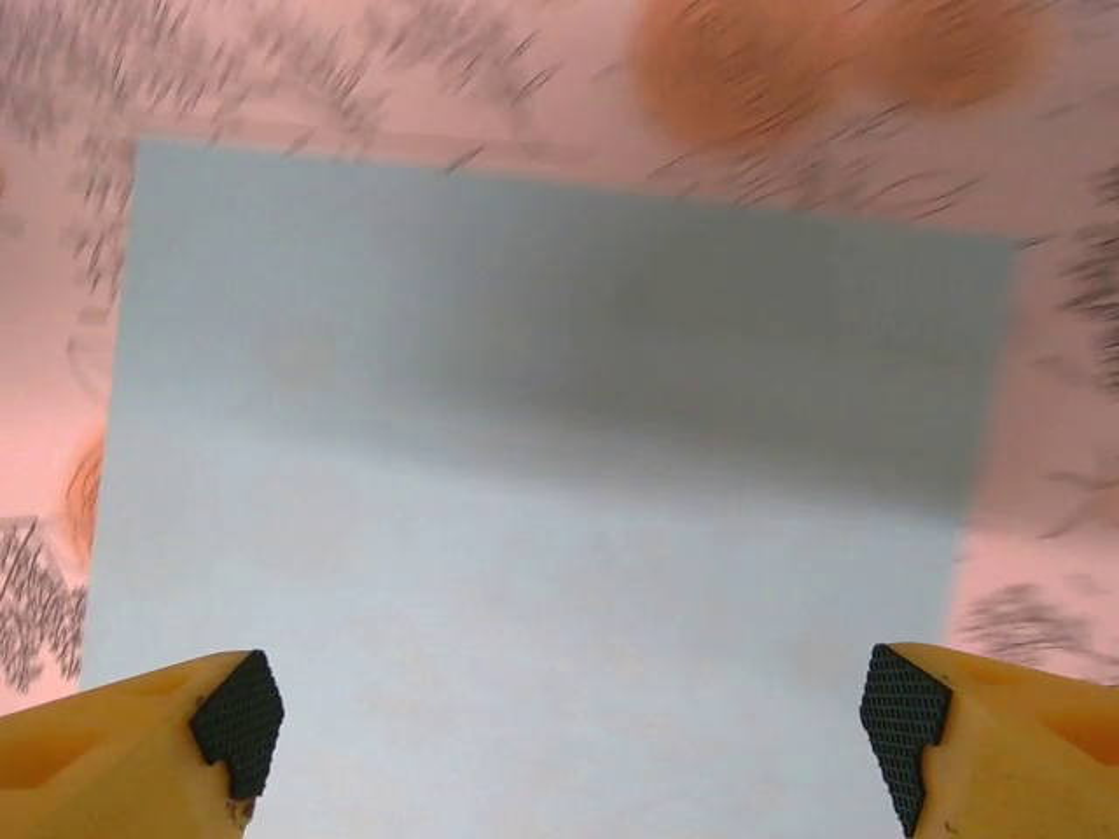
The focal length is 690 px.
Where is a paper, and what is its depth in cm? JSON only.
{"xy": [565, 481], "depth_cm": 15.0}
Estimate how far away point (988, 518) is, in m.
0.14
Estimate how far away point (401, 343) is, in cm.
15.4
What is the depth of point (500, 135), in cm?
14.9
